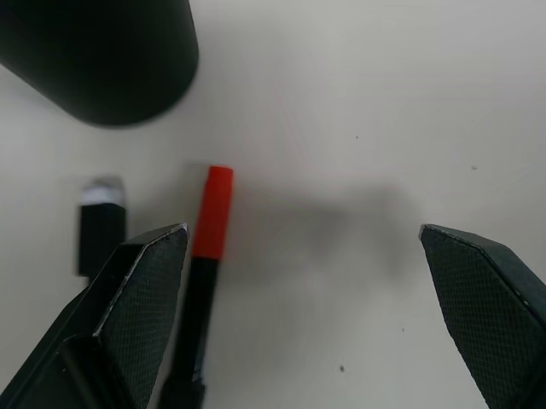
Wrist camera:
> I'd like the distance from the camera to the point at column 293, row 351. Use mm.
Approx. 108 millimetres.
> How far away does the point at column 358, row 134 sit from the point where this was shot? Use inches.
Approx. 5.1 inches.
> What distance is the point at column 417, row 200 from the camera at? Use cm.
Approx. 12.1 centimetres.
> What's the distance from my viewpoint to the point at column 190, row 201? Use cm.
Approx. 12.4 centimetres.
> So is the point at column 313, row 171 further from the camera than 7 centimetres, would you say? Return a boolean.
True
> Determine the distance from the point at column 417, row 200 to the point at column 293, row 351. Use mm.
Approx. 68 millimetres.
